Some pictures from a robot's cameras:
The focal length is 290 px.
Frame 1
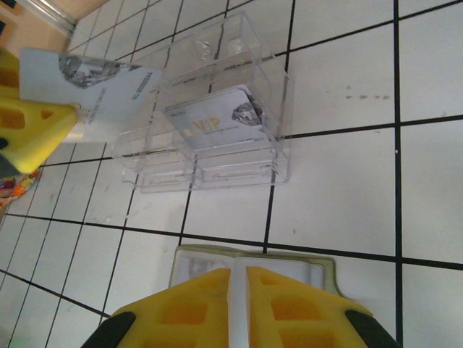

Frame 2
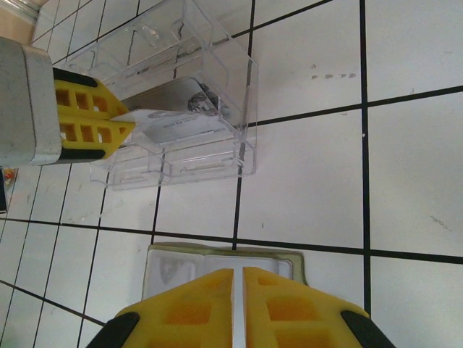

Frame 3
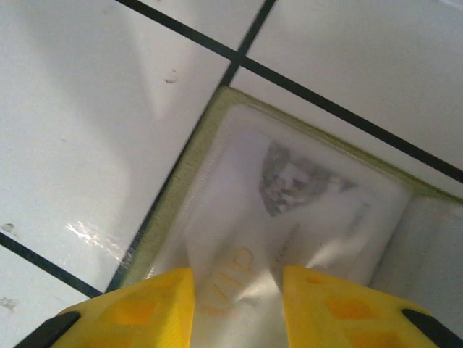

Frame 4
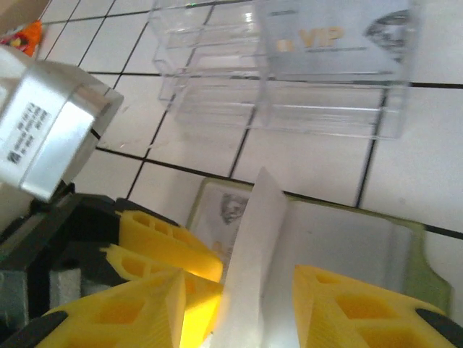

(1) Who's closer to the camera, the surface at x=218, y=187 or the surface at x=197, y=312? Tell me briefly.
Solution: the surface at x=197, y=312
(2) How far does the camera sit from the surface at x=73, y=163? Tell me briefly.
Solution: Depth: 0.100 m.
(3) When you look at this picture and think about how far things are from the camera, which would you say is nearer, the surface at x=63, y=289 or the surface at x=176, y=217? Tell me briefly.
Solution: The surface at x=63, y=289 is closest.
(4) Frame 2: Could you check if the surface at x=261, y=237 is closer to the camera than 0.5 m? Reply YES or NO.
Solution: YES
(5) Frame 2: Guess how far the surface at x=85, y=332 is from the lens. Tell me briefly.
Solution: I'd say 0.316 m.
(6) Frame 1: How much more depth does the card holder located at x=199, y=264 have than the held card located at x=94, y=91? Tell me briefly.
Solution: Roughly 0.122 m.
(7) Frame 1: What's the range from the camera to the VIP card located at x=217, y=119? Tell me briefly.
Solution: The depth is 0.245 m.
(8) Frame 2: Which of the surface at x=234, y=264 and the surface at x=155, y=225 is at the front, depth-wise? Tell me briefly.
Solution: The surface at x=234, y=264, it seems.
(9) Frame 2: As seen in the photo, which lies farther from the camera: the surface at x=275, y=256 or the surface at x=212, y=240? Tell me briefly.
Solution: The surface at x=212, y=240 lies farther out.
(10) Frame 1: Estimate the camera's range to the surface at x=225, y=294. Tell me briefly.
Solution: It's roughly 0.073 m from the lens.
